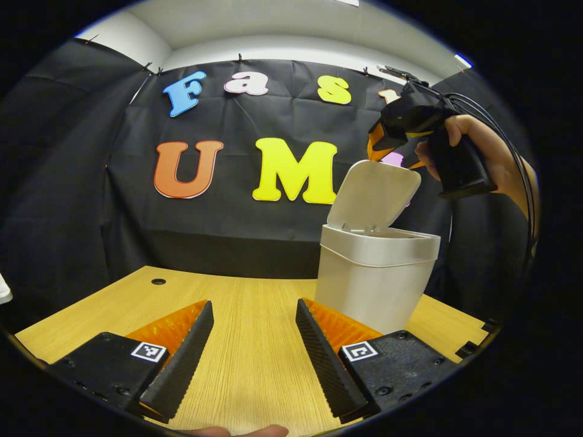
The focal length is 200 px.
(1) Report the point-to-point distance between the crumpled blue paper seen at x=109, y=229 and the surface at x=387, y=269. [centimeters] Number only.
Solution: crumpled blue paper not found
(2) How far away from the viewer does the surface at x=136, y=176 sit (centimeters)? Number only.
Solution: 59.0
(3) Now find how far the surface at x=284, y=175 is from the surface at x=249, y=266. [centimeters] Number only.
Solution: 41.1
(4) Point to a wooden table.
Solution: x=248, y=304
(5) Is the surface at x=300, y=284 nearer to the point the photo was taken from than the white desktop bin?
Solution: no
